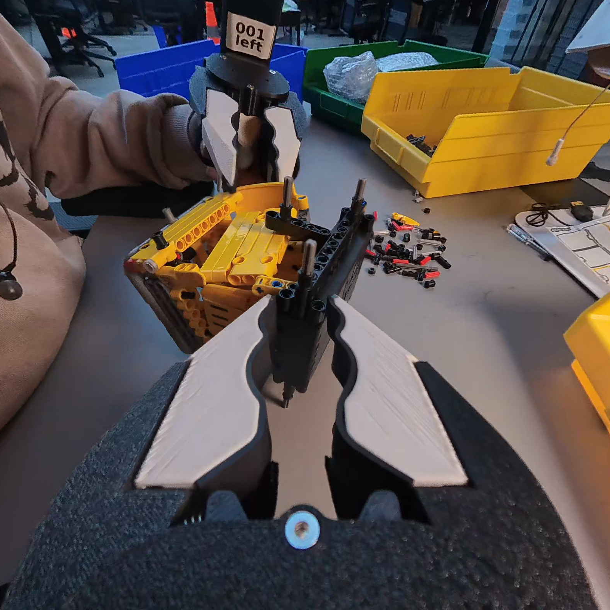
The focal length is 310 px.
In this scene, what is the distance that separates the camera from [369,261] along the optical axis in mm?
340

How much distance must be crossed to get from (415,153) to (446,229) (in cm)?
11.1

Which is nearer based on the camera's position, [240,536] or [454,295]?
[240,536]

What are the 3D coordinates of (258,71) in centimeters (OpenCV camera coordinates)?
(-4.1, -20.4, 29.4)

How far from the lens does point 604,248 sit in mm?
335

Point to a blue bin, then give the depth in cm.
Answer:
(160, 67), 59.5 cm

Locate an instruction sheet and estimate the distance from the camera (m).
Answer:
(596, 247), 0.336 m

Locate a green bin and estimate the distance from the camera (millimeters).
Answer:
[396, 59], 653 millimeters

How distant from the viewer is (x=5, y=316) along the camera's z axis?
0.20 meters

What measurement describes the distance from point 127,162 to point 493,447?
431 millimetres

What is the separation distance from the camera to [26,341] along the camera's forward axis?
219mm

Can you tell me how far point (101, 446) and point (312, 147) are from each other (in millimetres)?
586

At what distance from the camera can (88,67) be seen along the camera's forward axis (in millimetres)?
3973

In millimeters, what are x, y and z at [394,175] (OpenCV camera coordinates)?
(138, -194, 493)

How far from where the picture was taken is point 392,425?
72mm

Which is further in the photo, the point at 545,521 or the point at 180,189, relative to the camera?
the point at 180,189

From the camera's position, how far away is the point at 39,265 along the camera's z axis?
9.74 inches

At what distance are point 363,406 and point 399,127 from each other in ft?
1.96

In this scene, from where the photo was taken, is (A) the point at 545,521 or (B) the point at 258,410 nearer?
(A) the point at 545,521

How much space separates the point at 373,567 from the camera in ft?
0.14
